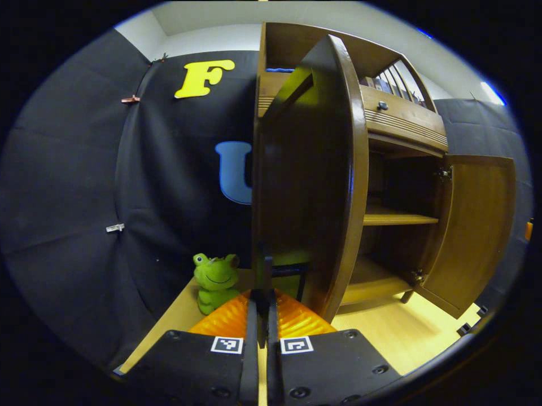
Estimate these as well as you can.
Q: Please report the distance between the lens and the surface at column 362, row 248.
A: Approximately 78.3 cm.
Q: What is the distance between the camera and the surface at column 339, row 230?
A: Approximately 10.2 cm.
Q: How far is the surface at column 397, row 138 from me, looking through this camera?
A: Approximately 34.4 cm.
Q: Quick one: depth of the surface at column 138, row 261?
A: Approximately 72.8 cm.
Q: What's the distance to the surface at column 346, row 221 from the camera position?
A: Approximately 9.7 cm.
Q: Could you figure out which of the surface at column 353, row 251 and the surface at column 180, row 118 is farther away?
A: The surface at column 180, row 118.
